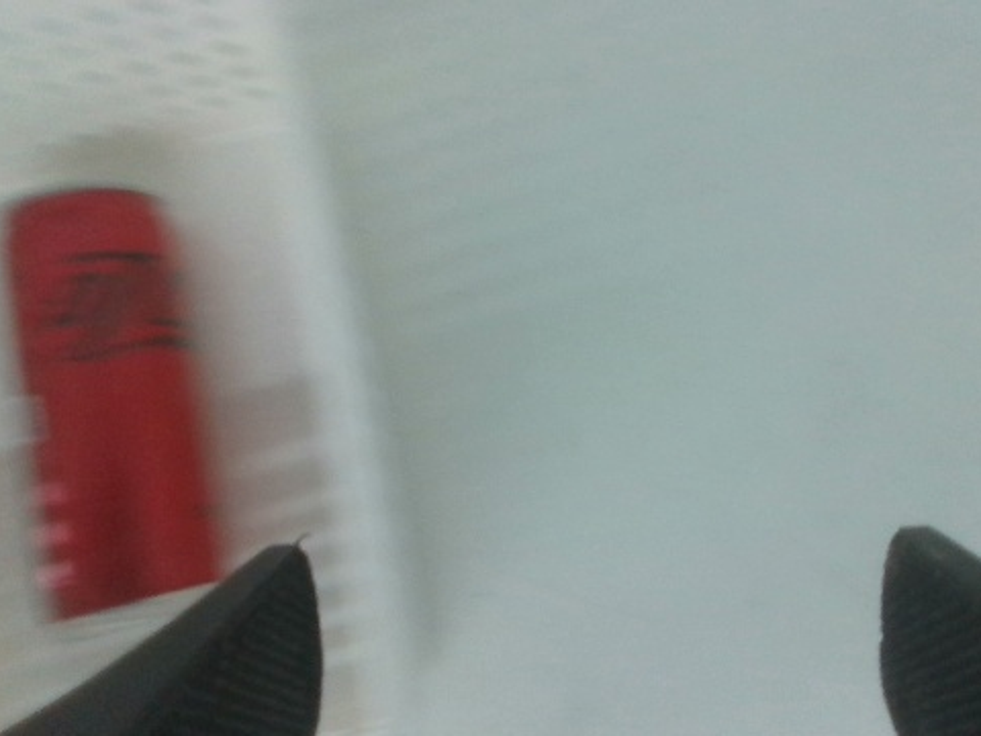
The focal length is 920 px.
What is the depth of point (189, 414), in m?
0.328
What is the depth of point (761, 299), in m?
0.376
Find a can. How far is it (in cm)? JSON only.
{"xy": [109, 399], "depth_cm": 31.1}
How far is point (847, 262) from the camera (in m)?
0.378
